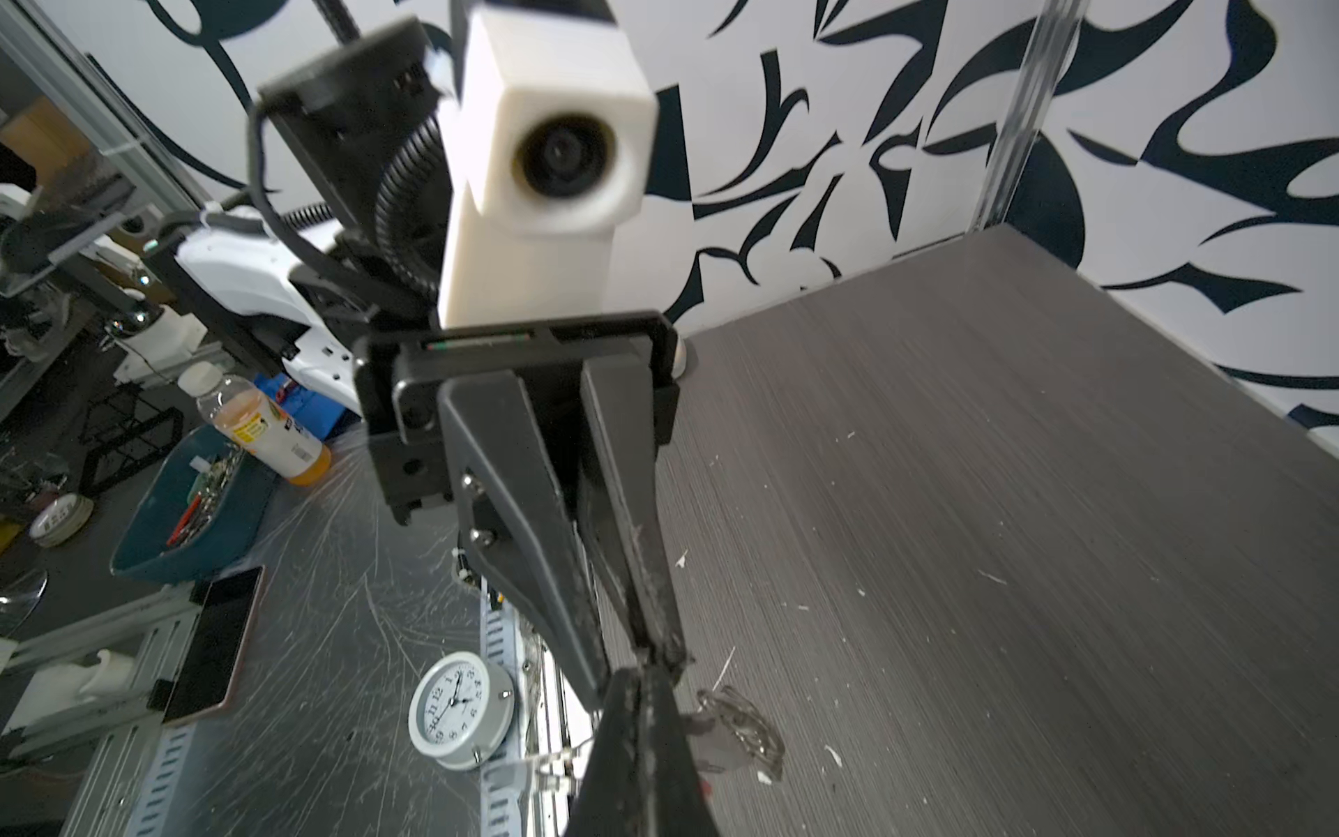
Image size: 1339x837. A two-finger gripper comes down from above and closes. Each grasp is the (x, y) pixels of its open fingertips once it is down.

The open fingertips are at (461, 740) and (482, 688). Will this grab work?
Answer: No

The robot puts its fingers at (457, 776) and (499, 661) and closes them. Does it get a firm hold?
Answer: Yes

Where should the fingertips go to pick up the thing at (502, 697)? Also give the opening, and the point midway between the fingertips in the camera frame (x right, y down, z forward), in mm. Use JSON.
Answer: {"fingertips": [[445, 772], [492, 660]], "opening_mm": 90, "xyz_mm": [-158, 254, 439]}

